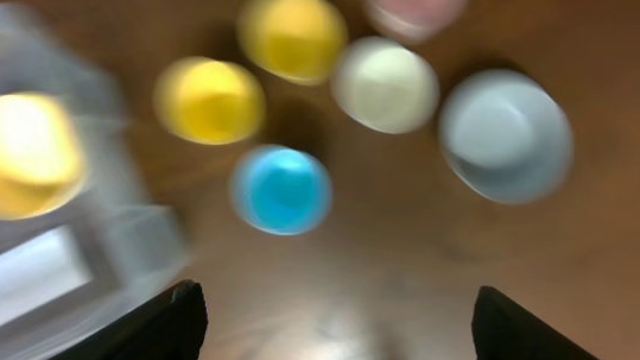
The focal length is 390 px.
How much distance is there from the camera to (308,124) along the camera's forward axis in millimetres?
427

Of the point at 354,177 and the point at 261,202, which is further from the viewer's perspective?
the point at 354,177

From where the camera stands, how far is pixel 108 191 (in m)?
0.44

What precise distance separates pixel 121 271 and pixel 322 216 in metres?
0.23

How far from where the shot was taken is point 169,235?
17.26 inches

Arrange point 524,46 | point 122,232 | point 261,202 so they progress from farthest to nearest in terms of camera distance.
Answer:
point 122,232
point 524,46
point 261,202

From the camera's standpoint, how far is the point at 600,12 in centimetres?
40.8

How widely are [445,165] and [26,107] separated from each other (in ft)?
1.40

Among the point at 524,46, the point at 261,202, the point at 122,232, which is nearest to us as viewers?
the point at 261,202

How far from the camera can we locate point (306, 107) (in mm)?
426

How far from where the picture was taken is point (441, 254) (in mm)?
426

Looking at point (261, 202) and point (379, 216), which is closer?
point (261, 202)

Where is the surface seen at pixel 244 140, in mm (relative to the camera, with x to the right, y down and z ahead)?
(-84, -44, 431)

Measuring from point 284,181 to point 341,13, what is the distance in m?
0.20

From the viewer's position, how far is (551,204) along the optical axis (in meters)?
0.42

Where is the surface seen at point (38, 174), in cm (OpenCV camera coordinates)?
(-27.6, -0.6, 38.5)

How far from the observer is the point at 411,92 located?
1.183 ft

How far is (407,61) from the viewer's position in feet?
1.14

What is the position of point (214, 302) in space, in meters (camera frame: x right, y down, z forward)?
(-0.119, 0.138, 0.440)

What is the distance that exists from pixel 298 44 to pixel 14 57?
13.04 inches

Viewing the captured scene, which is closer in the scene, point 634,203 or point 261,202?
point 261,202

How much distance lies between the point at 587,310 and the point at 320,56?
0.40 meters

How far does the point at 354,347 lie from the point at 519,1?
427 mm
